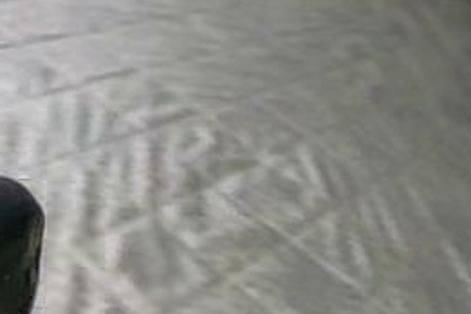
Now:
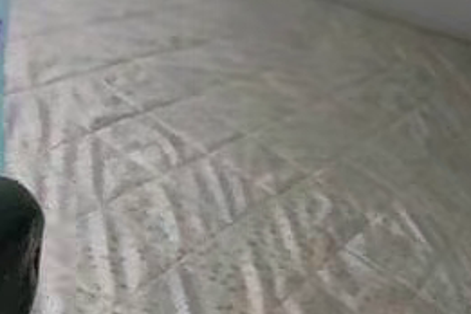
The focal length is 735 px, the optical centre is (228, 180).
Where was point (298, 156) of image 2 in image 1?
[196, 94]
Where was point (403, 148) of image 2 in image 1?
[338, 96]
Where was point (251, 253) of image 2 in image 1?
[85, 184]
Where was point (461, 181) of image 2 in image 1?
[399, 131]
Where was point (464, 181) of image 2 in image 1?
[404, 132]
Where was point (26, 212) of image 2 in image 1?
on the gripper
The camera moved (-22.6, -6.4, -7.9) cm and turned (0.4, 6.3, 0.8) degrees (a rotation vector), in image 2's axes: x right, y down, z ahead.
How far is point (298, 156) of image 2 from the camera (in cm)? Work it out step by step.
Same point in image 1: (196, 94)
Lens distortion: small
Without the rotation = (196, 94) rotated by (-0.4, -6.3, -0.8) degrees = (113, 99)
Parallax in x = 113 - 298 = -185 px
Pixels from centre = 113 - 228 = -115 px
Depth = (focal length * move right - pixels from centre * move ahead) / parallax = (735 * (-22.6) - (-115) * (-7.9)) / (-185) = (-16611 - 908.5) / (-185) = -17519.5 / (-185) = 94.7 cm
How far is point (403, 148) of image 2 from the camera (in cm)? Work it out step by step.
Same point in image 1: (338, 96)
Lens distortion: small
Without the rotation = (338, 96) rotated by (-0.4, -6.3, -0.8) degrees = (255, 101)
Parallax in x = 255 - 403 = -148 px
Pixels from centre = 255 - 228 = 27 px
Depth = (focal length * move right - pixels from centre * move ahead) / parallax = (735 * (-22.6) - 27 * (-7.9)) / (-148) = (-16611 - (-213.3)) / (-148) = -16397.7 / (-148) = 110.8 cm
